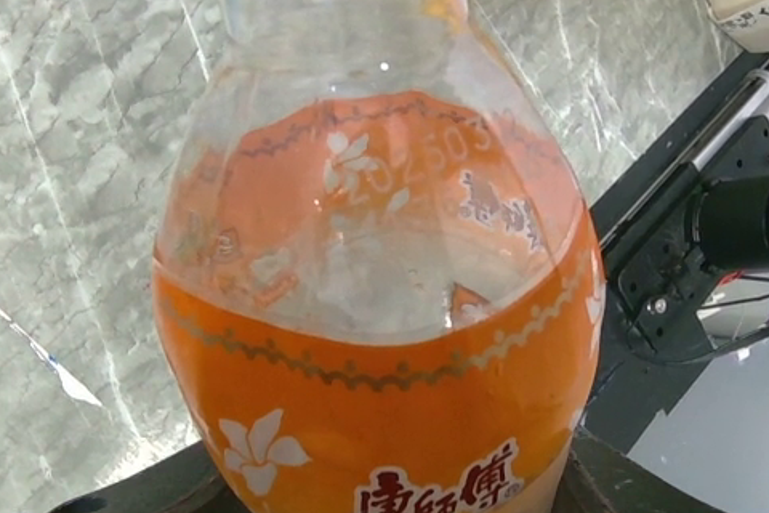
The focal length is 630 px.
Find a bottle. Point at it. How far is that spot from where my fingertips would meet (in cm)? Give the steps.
Where the fingertips would meet: pixel (419, 394), depth ≈ 14.9 cm
Bottle: pixel (380, 271), depth ≈ 6.2 cm
Forward = object depth − fingertip depth = 6.2 − 14.9 = -8.7 cm
Right of the fingertips ≈ 0.0 cm
Down from the fingertips ≈ -2.2 cm
Total distance = √(forward² + right² + down²) = √((-8.7)² + 0.0² + (-2.2)²) = 9.0 cm
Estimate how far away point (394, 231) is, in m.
0.063
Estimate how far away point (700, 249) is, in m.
0.435
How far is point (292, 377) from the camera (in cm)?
6.3
